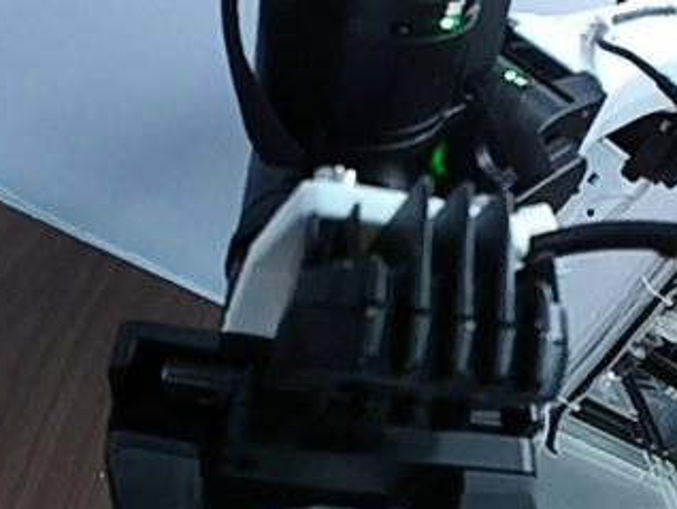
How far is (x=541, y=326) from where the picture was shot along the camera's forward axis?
0.259ft

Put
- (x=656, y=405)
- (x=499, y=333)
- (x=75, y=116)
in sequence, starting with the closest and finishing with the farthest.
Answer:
(x=499, y=333)
(x=75, y=116)
(x=656, y=405)

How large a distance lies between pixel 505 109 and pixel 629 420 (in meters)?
0.89

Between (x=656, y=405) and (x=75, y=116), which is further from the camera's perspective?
(x=656, y=405)

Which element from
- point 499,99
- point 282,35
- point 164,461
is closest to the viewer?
point 164,461

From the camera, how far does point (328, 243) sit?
0.09 meters

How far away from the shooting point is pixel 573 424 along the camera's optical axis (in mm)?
869

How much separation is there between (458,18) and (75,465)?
0.41m

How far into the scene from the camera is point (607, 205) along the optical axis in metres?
0.50

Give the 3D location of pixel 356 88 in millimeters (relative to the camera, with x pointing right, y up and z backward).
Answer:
(4, 39, -168)

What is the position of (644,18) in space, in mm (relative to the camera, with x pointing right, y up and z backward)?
(167, 130, -355)

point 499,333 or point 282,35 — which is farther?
point 282,35

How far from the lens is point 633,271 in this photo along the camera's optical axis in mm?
747

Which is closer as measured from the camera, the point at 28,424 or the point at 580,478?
the point at 28,424

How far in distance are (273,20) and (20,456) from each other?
1.262 feet

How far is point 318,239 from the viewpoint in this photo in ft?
0.28

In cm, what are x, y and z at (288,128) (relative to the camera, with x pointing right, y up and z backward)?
(-1.3, 3.3, -18.4)

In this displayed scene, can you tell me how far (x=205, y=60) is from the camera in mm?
646

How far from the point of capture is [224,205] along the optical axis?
711mm

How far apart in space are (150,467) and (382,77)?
10.1 centimetres

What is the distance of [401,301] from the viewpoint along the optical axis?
8.0 centimetres

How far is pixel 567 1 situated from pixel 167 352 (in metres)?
0.58

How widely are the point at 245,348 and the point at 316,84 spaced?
0.213ft
